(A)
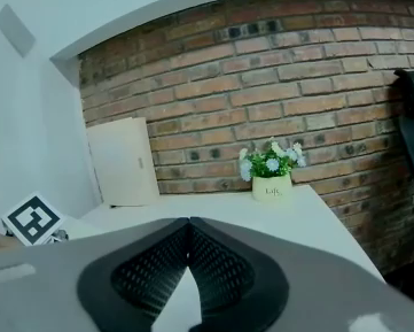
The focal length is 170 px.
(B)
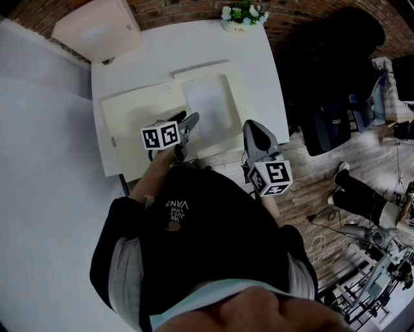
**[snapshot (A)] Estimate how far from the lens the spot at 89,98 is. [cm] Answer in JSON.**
{"result_cm": 63.7}

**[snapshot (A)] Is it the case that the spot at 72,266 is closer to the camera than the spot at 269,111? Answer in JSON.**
{"result": true}

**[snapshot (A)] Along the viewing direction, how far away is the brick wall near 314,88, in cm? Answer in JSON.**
{"result_cm": 49.0}

